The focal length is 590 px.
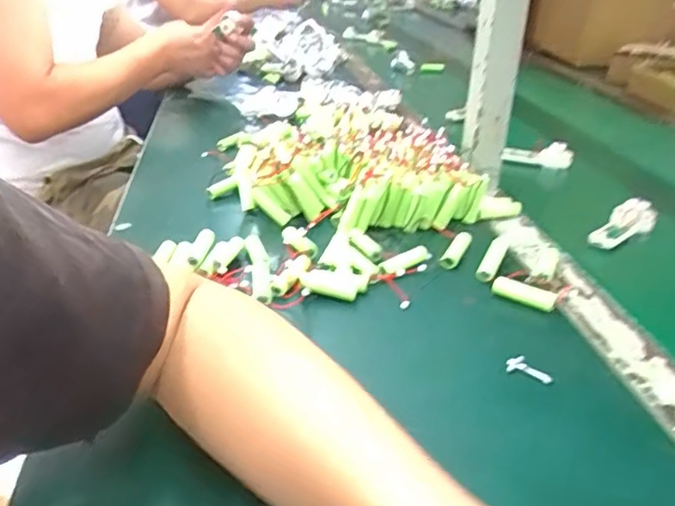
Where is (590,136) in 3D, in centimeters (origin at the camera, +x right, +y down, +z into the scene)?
(47.8, -22.2, 113.7)

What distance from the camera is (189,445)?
0.336 metres

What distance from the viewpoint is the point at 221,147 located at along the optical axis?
2.693 ft

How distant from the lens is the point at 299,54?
1315mm

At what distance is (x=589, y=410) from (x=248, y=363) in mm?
241

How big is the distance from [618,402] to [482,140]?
0.383 metres

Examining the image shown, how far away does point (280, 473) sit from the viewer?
28.3 centimetres

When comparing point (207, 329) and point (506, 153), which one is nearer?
point (207, 329)

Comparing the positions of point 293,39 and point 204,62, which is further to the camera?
point 293,39

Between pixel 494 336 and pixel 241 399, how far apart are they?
0.237 m

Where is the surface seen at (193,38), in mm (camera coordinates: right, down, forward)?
(-240, -357, 966)

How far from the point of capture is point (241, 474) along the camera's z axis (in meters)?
0.306

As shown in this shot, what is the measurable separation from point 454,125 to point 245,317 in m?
0.778

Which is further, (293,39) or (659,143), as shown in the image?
(293,39)

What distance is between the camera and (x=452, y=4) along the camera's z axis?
8.214 feet

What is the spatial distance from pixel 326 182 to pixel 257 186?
0.080 m

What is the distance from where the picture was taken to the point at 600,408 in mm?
397

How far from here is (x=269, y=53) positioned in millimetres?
1292

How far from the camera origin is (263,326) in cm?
32.7

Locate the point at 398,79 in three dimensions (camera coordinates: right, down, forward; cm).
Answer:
(14.7, -41.9, 142.5)

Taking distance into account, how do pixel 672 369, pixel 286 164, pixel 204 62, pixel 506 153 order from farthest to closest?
pixel 204 62
pixel 506 153
pixel 286 164
pixel 672 369

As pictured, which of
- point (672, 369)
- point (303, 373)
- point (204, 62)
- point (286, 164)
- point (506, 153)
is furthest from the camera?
point (204, 62)

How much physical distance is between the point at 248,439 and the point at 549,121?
107.4cm
